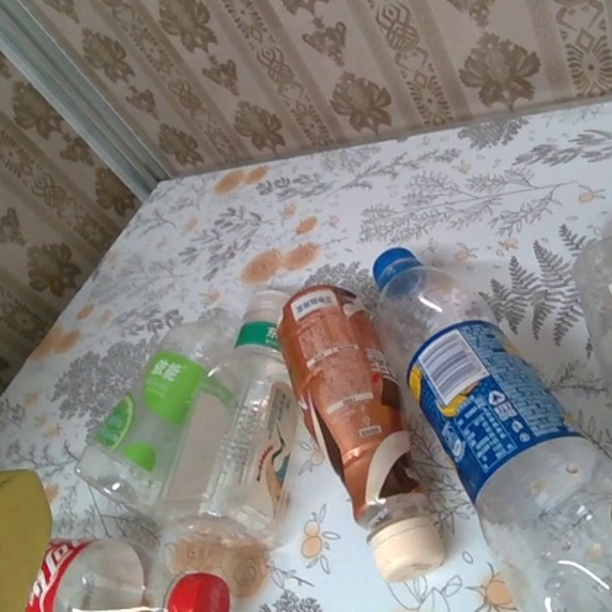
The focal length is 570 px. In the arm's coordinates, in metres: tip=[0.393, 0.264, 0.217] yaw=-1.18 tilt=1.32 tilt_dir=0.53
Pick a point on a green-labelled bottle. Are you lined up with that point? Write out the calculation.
Green-labelled bottle: at (152, 415)
Where the gripper would land if lowered vertically: below the picture
Offset right in the picture ≈ -0.200 m
Offset up in the picture ≈ 0.167 m
Picture right, in the arm's axes = (cos(yaw), sin(yaw)) = (cos(-1.18), sin(-1.18)) = (0.381, -0.925)
Picture up, in the arm's axes = (-sin(yaw), cos(yaw)) = (0.925, 0.381)
Move = offset right · picture right + offset up · picture up = -0.200 · (0.381, -0.925) + 0.167 · (0.925, 0.381) = (0.078, 0.249) m
Goal = tip + move = (0.393, 0.264) + (0.078, 0.249) = (0.471, 0.513) m
Distance to move = √(0.078² + 0.249²) = 0.261 m
Lined up (within 0.02 m)? 0.261 ≥ 0.02, so no
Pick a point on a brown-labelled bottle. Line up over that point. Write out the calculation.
Brown-labelled bottle: at (349, 409)
Where the gripper would land if lowered vertically: below the picture
Offset right in the picture ≈ -0.064 m
Offset up in the picture ≈ 0.128 m
Picture right, in the arm's axes = (cos(yaw), sin(yaw)) = (cos(-1.18), sin(-1.18)) = (0.381, -0.925)
Picture up, in the arm's axes = (-sin(yaw), cos(yaw)) = (0.925, 0.381)
Move = offset right · picture right + offset up · picture up = -0.064 · (0.381, -0.925) + 0.128 · (0.925, 0.381) = (0.094, 0.108) m
Goal = tip + move = (0.393, 0.264) + (0.094, 0.108) = (0.487, 0.372) m
Distance to move = √(0.094² + 0.108²) = 0.143 m
Lined up already (within 0.02 m)? 0.143 ≥ 0.02, so no
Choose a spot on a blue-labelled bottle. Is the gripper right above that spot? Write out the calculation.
Blue-labelled bottle: at (481, 409)
Where the gripper would land if lowered vertically: below the picture
Offset right in the picture ≈ 0.002 m
Offset up in the picture ≈ 0.100 m
Picture right, in the arm's axes = (cos(yaw), sin(yaw)) = (cos(-1.18), sin(-1.18)) = (0.381, -0.925)
Picture up, in the arm's axes = (-sin(yaw), cos(yaw)) = (0.925, 0.381)
Move = offset right · picture right + offset up · picture up = 0.002 · (0.381, -0.925) + 0.100 · (0.925, 0.381) = (0.093, 0.036) m
Goal = tip + move = (0.393, 0.264) + (0.093, 0.036) = (0.486, 0.300) m
Distance to move = √(0.093² + 0.036²) = 0.100 m
Lined up (within 0.02 m)? 0.100 ≥ 0.02, so no
